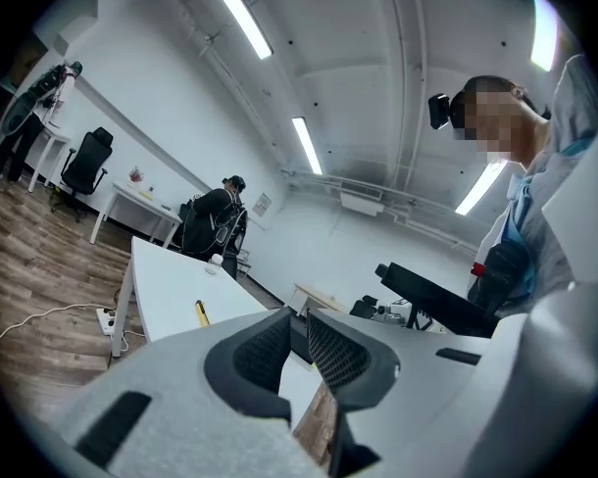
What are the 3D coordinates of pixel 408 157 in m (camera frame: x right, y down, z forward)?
(1.927, -1.434, 2.051)

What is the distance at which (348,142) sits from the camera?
2.443 m

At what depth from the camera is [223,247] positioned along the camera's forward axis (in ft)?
4.003

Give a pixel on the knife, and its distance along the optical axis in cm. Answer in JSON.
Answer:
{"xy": [202, 313], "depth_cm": 38.1}

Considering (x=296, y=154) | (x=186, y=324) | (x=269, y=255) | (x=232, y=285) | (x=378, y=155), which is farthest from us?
(x=269, y=255)

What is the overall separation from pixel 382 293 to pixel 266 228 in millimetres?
3474

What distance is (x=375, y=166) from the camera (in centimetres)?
259.6

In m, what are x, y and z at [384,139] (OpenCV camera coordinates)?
(1.445, -1.668, 1.995)

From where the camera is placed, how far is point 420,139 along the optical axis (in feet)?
5.547

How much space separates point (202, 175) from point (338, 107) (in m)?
2.723

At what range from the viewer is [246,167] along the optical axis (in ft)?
10.105

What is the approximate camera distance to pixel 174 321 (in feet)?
0.938

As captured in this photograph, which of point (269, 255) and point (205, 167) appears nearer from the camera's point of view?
point (205, 167)

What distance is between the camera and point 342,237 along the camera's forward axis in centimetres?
346.6

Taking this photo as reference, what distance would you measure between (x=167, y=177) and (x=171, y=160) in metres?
0.313

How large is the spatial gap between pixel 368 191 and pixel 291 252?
7.622 ft

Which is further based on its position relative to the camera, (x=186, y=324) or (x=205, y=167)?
(x=205, y=167)

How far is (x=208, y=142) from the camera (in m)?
2.197
